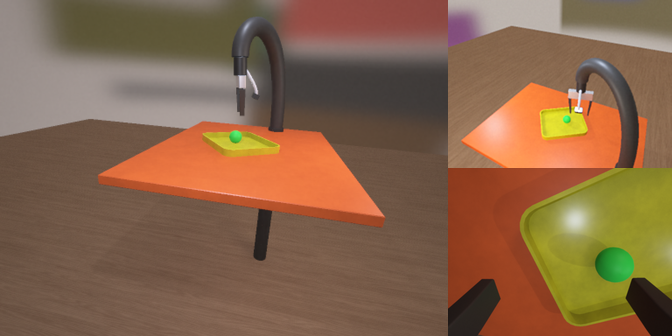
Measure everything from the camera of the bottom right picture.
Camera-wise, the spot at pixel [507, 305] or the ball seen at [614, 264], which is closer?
ball seen at [614, 264]
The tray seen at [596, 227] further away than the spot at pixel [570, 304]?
No.
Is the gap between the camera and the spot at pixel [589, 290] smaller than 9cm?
No.
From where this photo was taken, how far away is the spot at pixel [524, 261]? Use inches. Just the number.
8.5
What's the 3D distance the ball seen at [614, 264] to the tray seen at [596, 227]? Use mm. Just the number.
71
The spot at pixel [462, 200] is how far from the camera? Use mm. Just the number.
181
